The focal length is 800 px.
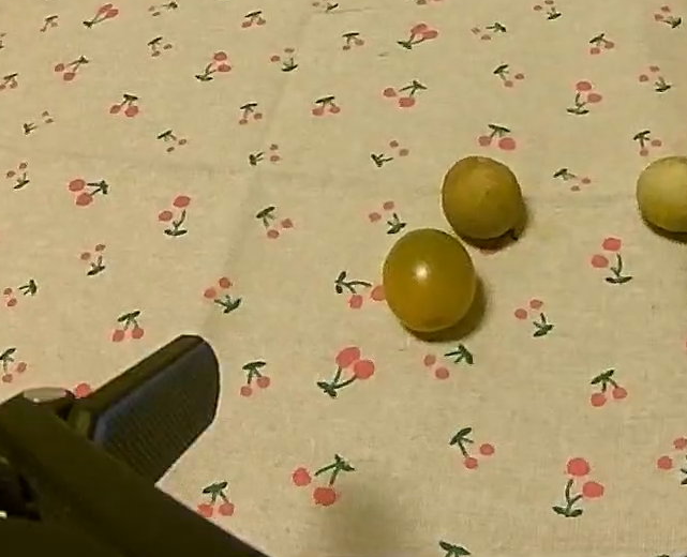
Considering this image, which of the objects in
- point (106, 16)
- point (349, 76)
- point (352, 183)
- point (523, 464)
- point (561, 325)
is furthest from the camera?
point (106, 16)

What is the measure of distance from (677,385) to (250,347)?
0.428 ft

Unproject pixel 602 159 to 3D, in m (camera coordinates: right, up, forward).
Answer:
(0.093, 0.042, 0.275)

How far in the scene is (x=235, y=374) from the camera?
24.5 cm

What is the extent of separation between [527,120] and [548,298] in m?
0.080

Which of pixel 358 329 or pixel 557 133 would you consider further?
pixel 557 133

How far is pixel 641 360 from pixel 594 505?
4.9 centimetres

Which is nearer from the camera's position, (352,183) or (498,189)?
(498,189)

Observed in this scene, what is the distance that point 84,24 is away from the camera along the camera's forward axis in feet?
1.164

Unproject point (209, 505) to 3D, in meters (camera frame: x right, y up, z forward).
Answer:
(-0.039, -0.065, 0.221)

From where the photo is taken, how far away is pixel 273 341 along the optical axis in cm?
25.0

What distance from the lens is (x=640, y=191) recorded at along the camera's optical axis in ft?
0.803

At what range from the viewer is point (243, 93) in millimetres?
316

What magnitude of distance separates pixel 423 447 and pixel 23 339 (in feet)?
0.456

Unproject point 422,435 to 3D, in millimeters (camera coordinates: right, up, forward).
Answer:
(22, -45, 226)

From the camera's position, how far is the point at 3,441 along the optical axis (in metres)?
0.095

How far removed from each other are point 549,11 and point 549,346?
0.547 feet

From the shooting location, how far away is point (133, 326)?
0.845 ft

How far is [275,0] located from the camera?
0.348m

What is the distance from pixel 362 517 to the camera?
0.214 metres

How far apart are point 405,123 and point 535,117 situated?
0.162 feet

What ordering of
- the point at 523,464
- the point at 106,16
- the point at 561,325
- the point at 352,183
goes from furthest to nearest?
the point at 106,16
the point at 352,183
the point at 561,325
the point at 523,464

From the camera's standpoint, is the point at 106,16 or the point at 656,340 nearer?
the point at 656,340
